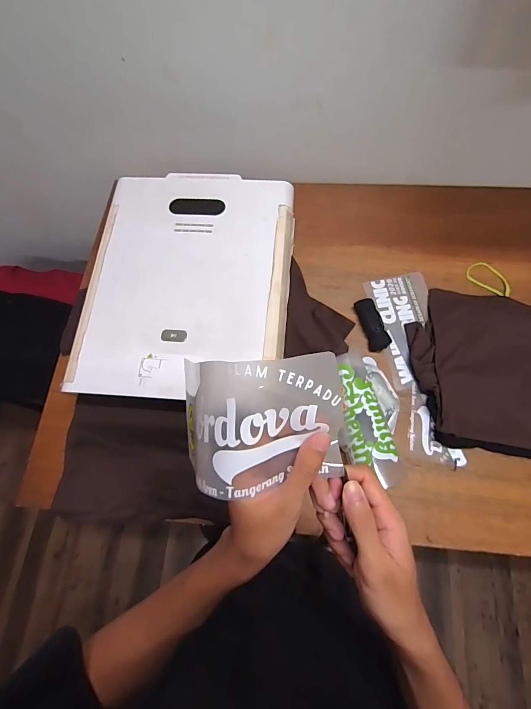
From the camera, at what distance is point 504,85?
2.699ft

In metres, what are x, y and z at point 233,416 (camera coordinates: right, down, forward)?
(-0.024, 0.046, 0.257)

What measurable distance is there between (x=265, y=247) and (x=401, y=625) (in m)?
0.632

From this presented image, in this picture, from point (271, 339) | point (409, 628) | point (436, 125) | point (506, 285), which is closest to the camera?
point (409, 628)

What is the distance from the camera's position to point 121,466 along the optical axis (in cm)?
73.3

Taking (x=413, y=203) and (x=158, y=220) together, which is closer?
(x=158, y=220)

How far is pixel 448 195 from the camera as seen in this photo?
1005 mm

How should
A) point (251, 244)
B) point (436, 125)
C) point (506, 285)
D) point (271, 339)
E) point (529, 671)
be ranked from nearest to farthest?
point (271, 339) → point (251, 244) → point (506, 285) → point (436, 125) → point (529, 671)

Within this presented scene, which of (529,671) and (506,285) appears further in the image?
(529,671)

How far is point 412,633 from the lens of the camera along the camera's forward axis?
0.260 meters

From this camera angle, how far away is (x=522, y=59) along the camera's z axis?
2.554 ft

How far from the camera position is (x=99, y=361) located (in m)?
0.640

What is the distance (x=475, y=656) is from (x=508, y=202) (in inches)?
60.63

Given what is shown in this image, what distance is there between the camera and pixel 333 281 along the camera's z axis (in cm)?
88.0

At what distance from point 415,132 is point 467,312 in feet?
1.768

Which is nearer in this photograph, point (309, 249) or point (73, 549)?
point (309, 249)

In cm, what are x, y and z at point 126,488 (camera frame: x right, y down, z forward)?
(-29.3, 28.3, 72.8)

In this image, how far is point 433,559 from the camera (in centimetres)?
134.2

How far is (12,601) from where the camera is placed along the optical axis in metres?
1.358

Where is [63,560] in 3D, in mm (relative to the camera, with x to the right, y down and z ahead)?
(-811, 826, 1389)

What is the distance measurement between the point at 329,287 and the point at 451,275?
310 millimetres

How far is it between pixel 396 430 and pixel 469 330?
0.954 feet

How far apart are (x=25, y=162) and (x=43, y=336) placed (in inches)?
28.86
